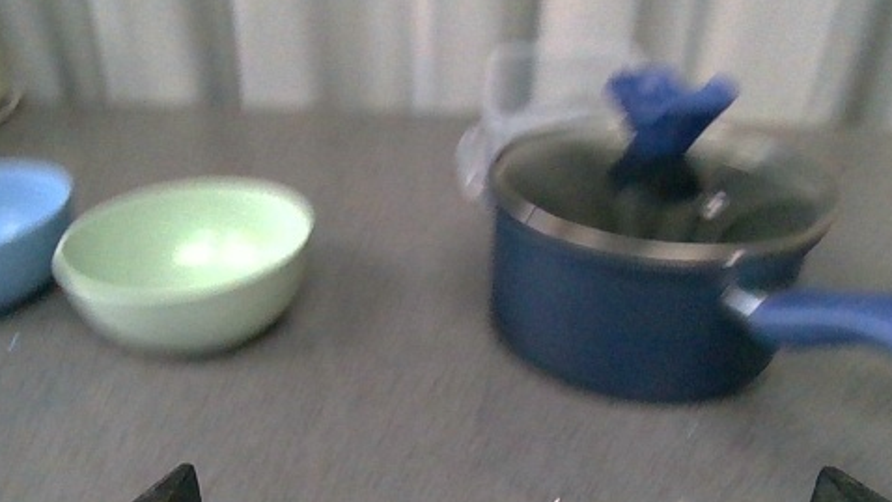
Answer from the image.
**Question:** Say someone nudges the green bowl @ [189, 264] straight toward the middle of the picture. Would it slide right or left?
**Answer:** Right

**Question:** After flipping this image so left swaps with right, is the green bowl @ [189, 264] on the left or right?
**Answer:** Right

